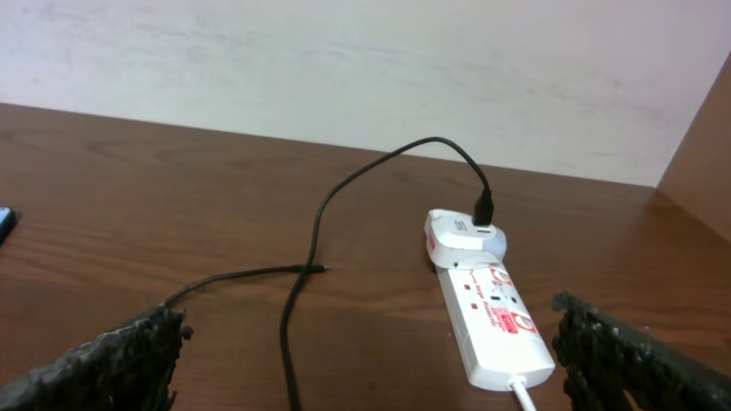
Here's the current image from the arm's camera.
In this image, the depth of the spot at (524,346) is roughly 10.9in.
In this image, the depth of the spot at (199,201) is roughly 16.6in.
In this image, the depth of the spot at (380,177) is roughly 20.9in.
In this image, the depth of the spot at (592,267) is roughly 16.3in.
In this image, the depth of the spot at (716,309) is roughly 15.0in.
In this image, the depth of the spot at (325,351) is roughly 11.0in.
